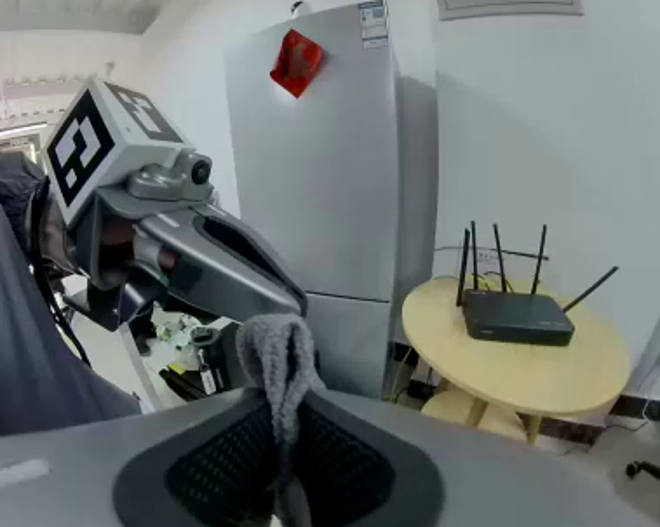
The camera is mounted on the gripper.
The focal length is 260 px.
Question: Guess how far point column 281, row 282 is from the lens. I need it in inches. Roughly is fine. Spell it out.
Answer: six inches

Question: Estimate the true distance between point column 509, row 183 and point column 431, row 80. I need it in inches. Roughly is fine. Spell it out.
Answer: twenty-one inches

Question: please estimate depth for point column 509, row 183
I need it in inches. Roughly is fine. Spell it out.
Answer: thirty inches

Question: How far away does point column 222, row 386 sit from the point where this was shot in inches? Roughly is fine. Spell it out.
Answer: twenty-six inches

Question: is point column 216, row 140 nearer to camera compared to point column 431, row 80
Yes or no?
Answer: no

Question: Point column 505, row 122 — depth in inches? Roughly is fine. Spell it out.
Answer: twenty-eight inches

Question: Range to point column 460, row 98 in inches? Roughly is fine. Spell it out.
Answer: thirty inches

